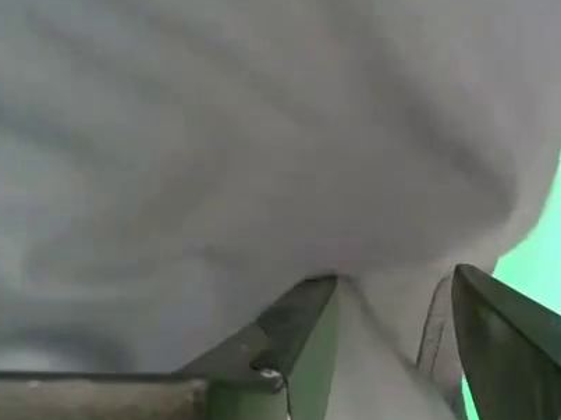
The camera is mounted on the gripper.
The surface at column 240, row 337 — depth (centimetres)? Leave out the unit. 6.8
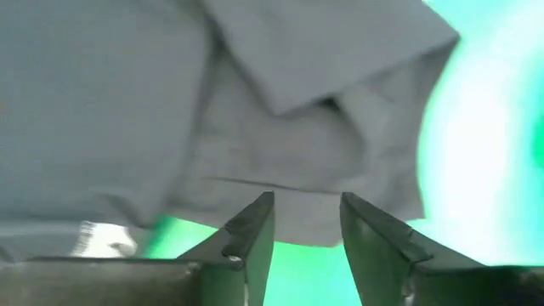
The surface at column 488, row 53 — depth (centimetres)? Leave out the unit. 25.1
